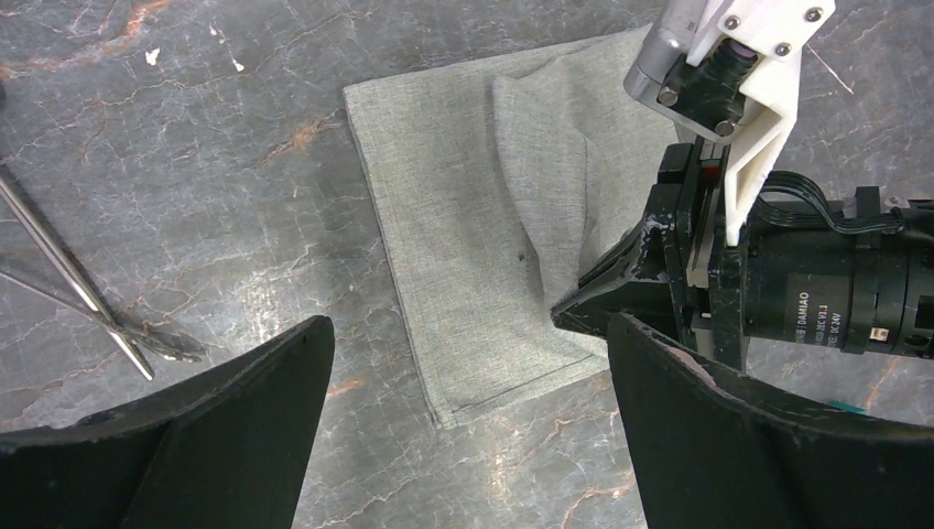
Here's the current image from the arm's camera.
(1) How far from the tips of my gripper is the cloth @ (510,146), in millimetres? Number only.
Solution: 199
